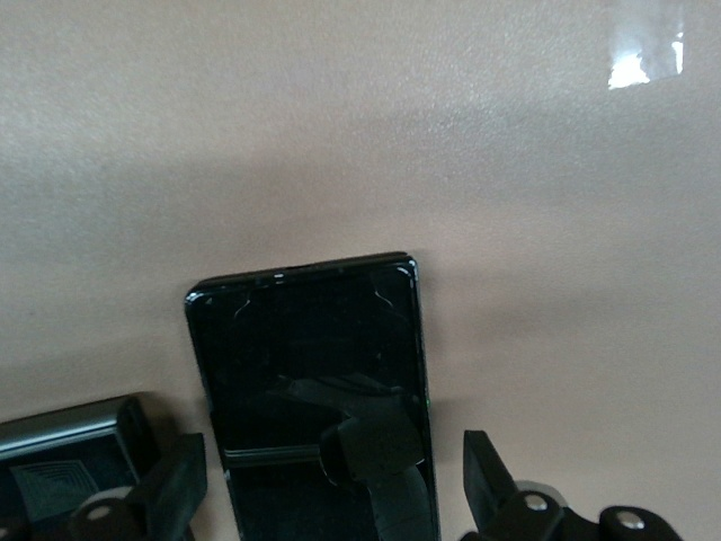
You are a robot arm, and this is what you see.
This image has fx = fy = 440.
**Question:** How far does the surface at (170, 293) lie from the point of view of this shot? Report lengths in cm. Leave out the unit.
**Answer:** 13.6

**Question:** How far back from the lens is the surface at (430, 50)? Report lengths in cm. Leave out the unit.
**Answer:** 12.4

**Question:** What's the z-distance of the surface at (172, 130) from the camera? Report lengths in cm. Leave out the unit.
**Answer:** 12.3

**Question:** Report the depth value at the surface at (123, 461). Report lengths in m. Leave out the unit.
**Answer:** 0.136

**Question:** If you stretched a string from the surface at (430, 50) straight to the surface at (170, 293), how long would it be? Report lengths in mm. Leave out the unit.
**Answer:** 107

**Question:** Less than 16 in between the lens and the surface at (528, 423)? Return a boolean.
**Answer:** true

